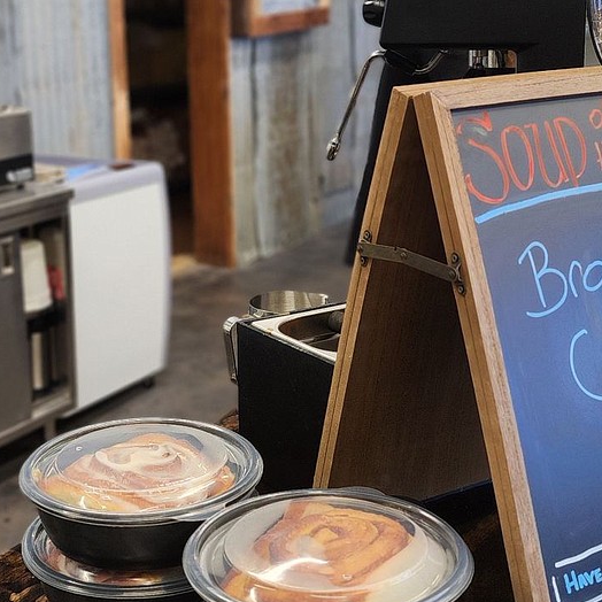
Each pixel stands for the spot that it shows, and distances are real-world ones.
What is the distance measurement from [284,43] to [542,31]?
210 inches

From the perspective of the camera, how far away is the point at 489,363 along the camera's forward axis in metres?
0.89

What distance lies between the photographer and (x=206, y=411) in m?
4.28

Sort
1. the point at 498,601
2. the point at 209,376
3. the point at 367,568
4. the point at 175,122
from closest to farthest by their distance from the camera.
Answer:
the point at 367,568
the point at 498,601
the point at 209,376
the point at 175,122

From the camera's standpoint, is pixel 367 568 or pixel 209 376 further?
pixel 209 376

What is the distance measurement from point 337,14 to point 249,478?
6407 mm

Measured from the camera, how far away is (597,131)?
103cm

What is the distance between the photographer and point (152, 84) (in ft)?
24.2

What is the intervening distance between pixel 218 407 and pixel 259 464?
129 inches

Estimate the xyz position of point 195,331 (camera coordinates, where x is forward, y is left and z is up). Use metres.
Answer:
(5.25, 0.48, -0.14)

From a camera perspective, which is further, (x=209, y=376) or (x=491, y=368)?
(x=209, y=376)

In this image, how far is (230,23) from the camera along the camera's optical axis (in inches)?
235

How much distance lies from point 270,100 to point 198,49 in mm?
577

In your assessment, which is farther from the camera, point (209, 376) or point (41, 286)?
point (209, 376)

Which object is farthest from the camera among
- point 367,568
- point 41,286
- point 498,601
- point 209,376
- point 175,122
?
point 175,122

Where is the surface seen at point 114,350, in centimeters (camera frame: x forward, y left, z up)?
(415, 68, -18)

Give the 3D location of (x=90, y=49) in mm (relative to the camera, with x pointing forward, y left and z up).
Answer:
(4960, 931, 1109)

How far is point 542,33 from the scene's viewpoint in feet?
4.28

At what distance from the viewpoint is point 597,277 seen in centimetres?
99

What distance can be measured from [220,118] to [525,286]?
5.28 m

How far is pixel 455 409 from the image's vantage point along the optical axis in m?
1.16

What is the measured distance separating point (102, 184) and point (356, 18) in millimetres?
3866

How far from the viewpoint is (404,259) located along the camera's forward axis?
37.6 inches
